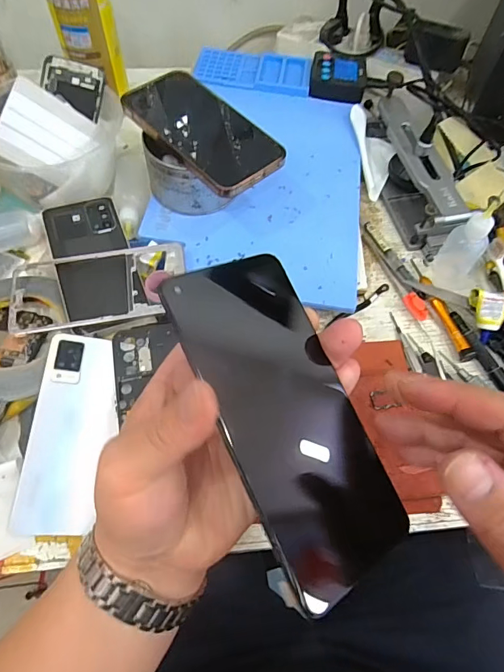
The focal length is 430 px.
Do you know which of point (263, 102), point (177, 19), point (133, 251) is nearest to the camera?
point (133, 251)

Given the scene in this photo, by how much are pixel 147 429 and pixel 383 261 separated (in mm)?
348

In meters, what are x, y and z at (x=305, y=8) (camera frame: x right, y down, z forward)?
(0.081, -0.495, 0.651)

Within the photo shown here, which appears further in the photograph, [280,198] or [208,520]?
[280,198]

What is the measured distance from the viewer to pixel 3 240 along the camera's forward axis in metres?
0.44

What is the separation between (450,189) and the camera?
17.85 inches

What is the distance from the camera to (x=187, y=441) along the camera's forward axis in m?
0.18

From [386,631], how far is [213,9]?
0.85m

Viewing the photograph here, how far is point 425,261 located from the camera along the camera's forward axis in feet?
1.50

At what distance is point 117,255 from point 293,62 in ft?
1.26

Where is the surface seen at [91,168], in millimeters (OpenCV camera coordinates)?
(-163, -170, 436)

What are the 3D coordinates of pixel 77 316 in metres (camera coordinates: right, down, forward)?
(-0.158, -0.017, 0.390)

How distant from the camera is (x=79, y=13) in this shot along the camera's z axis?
450mm

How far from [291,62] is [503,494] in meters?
0.60

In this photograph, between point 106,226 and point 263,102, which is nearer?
point 106,226

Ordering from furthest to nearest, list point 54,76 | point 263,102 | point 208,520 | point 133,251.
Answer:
point 263,102 > point 54,76 > point 133,251 > point 208,520

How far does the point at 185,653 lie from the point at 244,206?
1.455ft

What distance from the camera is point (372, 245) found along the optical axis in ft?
1.52

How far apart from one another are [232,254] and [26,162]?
0.718ft

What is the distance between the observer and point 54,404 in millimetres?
345

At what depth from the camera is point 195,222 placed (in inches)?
17.46

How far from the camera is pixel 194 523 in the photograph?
21.8 centimetres

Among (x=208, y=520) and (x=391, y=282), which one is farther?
(x=391, y=282)
